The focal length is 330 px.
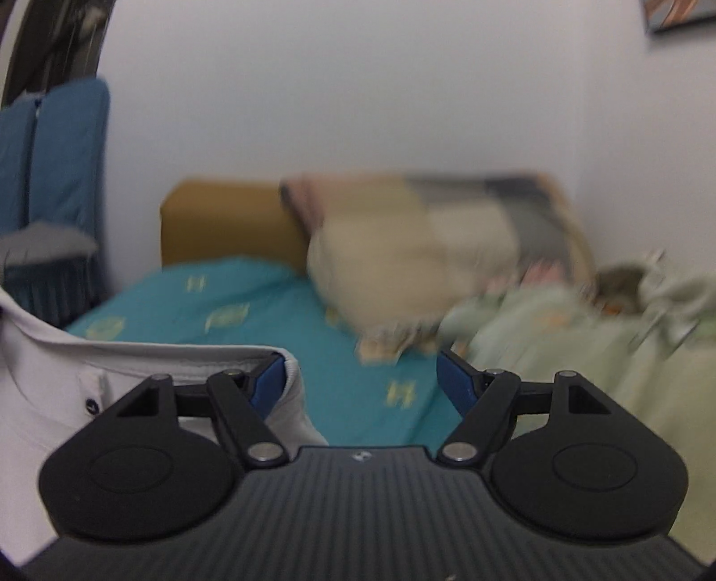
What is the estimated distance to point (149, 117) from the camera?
2.416 feet

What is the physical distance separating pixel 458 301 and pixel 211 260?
0.527 metres

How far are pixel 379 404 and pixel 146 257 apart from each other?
0.860 meters

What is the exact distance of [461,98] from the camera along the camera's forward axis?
0.749 metres

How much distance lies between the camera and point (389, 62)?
2.363 feet

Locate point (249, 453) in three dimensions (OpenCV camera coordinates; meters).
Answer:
(-0.022, 0.035, 0.055)

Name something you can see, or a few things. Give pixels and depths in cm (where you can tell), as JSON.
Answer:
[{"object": "pale green blanket", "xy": [560, 358], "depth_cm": 24.9}, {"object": "ribbed collar", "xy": [291, 366]}, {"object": "mustard headboard", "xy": [224, 219], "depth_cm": 68.6}, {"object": "cream pillow", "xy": [403, 259], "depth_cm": 54.1}]

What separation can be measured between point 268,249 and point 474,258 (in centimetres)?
41.9

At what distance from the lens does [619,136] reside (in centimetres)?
62.0

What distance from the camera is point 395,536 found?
36 millimetres

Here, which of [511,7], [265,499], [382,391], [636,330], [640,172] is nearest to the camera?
[265,499]

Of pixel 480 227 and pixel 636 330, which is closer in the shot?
pixel 636 330

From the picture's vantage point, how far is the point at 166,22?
64.5cm

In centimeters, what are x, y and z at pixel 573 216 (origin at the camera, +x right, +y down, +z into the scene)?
(50.6, -13.9, 68.1)

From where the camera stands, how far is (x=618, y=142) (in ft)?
2.062

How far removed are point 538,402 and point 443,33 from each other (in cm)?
92.4

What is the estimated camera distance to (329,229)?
56.0 cm

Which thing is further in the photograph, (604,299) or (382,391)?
(604,299)
